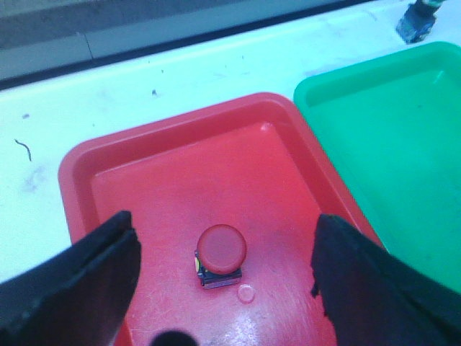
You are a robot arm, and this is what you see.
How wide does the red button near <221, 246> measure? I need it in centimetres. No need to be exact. 4 cm
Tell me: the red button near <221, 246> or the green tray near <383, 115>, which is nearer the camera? The red button
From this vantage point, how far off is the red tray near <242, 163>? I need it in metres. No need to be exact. 0.39 m
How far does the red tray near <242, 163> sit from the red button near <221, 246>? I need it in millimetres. 139 mm
